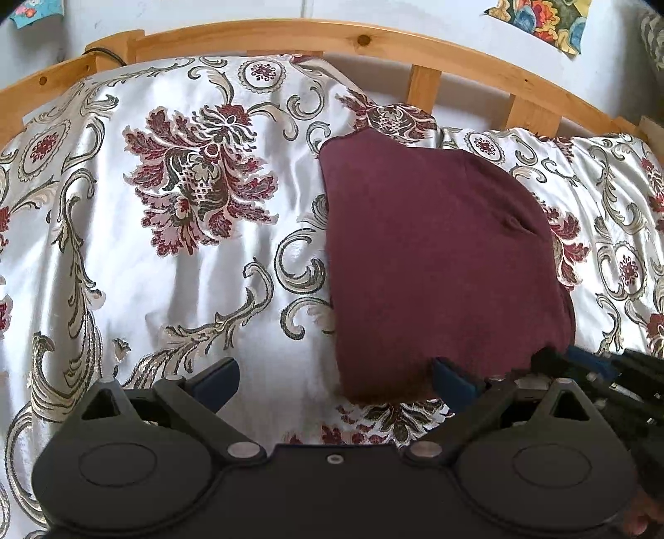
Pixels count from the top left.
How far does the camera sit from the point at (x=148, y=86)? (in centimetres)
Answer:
roughly 23.9 cm
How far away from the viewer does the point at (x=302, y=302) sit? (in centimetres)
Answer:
roughly 23.9 cm
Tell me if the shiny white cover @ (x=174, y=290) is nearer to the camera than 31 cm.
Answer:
yes
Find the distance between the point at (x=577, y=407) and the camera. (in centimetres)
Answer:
roughly 6.6 cm
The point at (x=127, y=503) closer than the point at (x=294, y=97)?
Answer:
yes
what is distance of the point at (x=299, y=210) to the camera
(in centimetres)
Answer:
roughly 29.8 cm
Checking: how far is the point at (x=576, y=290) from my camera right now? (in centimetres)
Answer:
roughly 28.1 cm
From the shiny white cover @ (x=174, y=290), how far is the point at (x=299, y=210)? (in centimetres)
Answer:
roughly 14.6 cm
